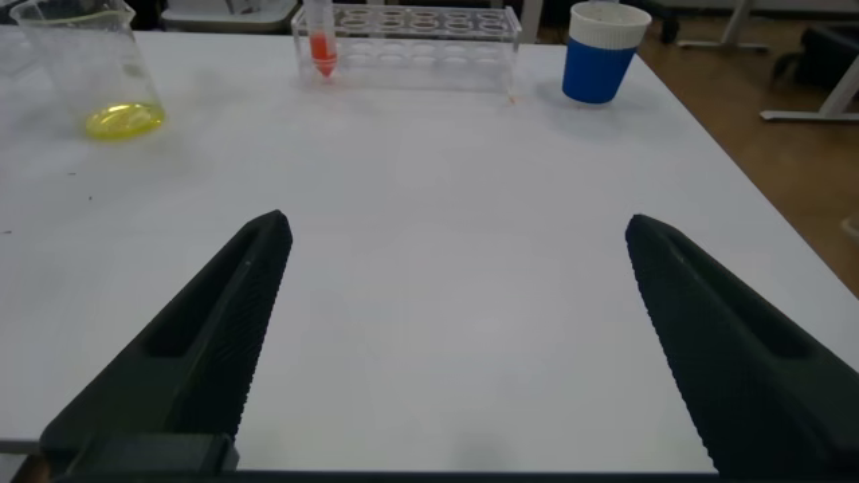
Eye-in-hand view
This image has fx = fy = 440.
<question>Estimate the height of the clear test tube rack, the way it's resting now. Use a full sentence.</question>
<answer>In this pose, the height of the clear test tube rack is 63 mm.</answer>
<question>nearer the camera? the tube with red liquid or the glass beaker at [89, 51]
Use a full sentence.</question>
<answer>In this photo, of the tube with red liquid and the glass beaker at [89, 51], the one closer to the camera is the glass beaker.</answer>
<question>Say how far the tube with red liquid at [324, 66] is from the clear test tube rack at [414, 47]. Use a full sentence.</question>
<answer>A straight line from the tube with red liquid at [324, 66] to the clear test tube rack at [414, 47] would be 105 mm long.</answer>
